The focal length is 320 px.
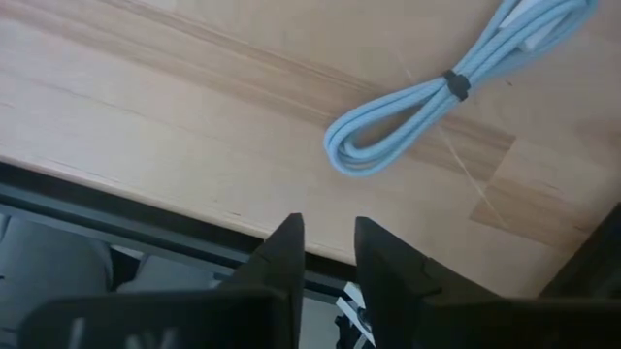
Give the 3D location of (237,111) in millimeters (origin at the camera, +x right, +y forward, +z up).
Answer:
(-34, 149, 30)

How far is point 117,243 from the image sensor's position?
0.187 m

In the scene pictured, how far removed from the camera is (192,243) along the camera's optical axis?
181 millimetres

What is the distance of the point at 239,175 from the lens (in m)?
0.165

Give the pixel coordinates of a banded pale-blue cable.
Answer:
[438,102]

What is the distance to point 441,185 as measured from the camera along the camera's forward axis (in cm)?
16.4

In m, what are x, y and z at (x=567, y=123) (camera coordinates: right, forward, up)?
(0.121, 0.147, 0.023)

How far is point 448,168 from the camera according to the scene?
0.522ft

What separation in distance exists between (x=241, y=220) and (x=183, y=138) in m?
0.055

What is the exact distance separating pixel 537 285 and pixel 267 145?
18.6cm

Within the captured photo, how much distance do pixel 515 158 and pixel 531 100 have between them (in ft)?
0.095

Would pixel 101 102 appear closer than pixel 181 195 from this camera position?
Yes

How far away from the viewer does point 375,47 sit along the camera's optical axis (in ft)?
0.440

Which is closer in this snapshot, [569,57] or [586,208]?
[569,57]

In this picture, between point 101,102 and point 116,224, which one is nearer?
point 101,102

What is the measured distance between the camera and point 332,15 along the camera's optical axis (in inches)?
5.07

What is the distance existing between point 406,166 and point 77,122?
0.164m

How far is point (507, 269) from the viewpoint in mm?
189
